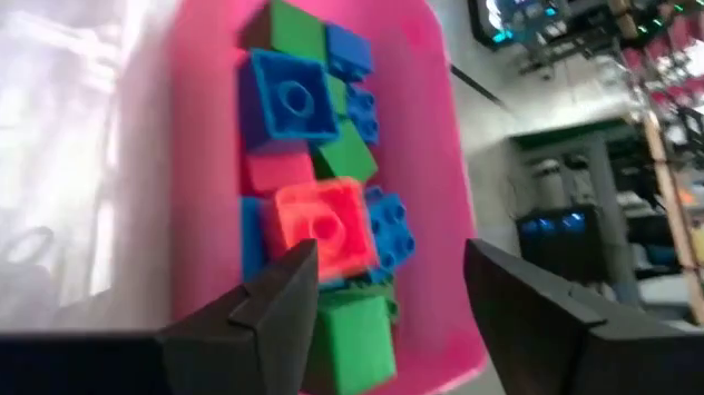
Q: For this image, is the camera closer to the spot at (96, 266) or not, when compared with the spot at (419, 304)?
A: yes
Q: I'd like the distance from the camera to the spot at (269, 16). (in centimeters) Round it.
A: Close to 16 centimetres.
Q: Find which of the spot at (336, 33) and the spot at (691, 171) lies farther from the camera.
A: Farther: the spot at (691, 171)
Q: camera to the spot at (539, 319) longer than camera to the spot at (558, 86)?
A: no
